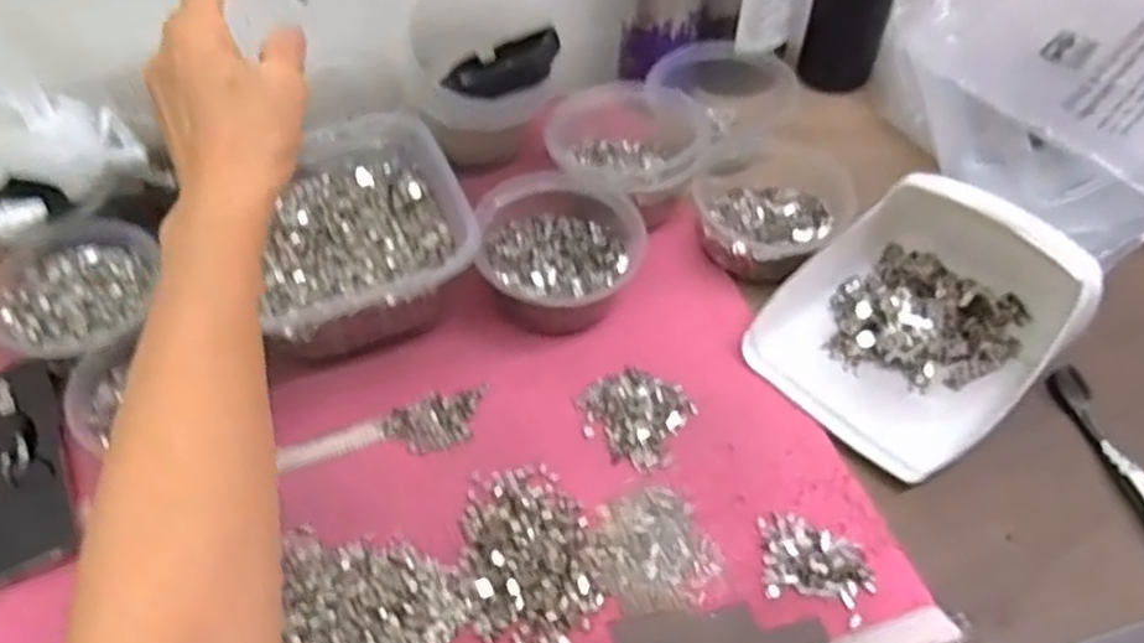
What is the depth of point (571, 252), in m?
0.555
